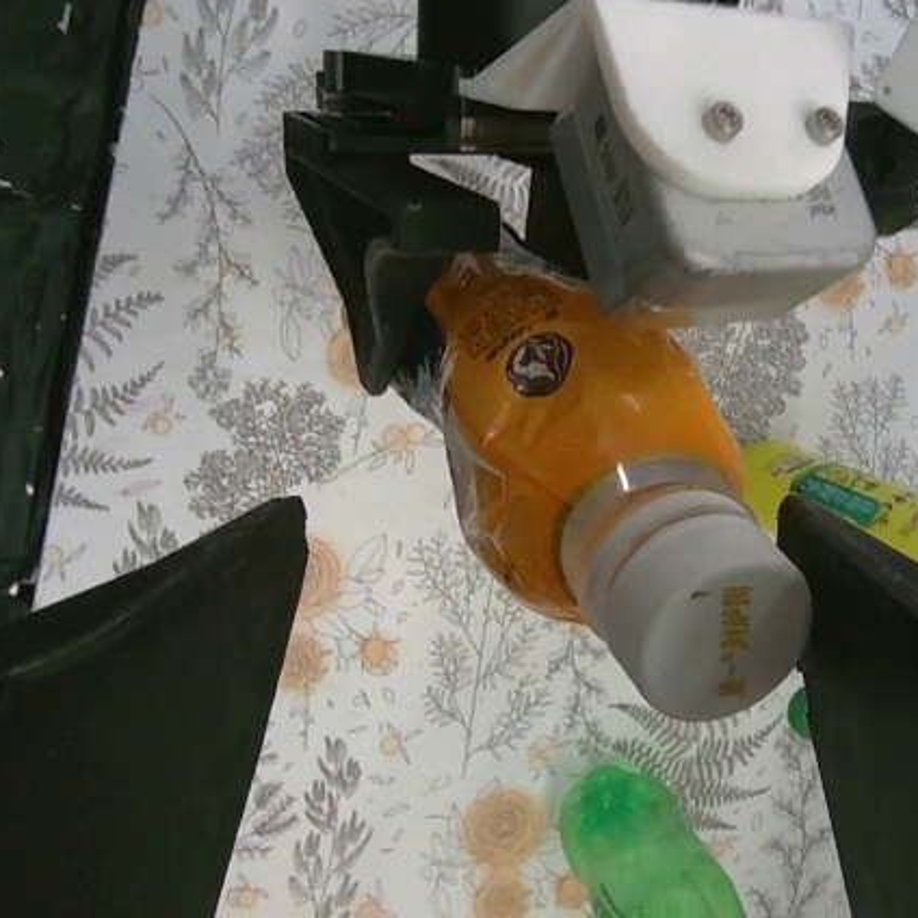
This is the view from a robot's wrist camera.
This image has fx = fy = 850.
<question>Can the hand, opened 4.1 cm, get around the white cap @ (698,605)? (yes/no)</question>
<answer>yes</answer>
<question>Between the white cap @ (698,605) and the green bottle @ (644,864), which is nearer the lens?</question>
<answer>The white cap is nearer.</answer>
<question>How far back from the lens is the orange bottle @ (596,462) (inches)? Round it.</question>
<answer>Depth: 5 in.</answer>
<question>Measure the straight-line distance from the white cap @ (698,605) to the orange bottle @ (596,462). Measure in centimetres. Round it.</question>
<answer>Roughly 3 cm in a straight line.</answer>
